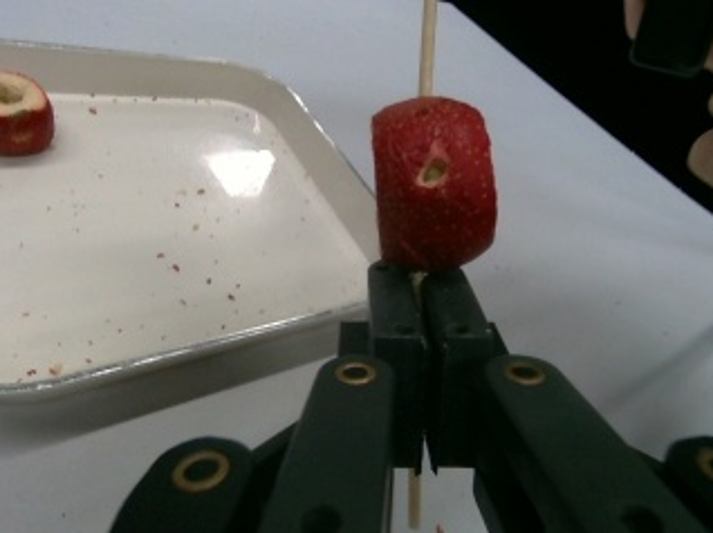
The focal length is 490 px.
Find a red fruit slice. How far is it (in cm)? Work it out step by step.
Pixel: (436, 184)
Edges: (429, 96), (441, 270)
Apparent span = √((441 - 429)² + (270 - 96)²) = 174 px
Real span ≈ 3.2 cm
Depth = focal length · real span / apparent span = 490 · 3.2 / 174 = 9.0 cm
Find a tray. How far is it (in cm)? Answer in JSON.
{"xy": [149, 247], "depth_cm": 16.0}
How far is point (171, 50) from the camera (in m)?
0.26
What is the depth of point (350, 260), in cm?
19.2
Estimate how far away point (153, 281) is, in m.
0.15
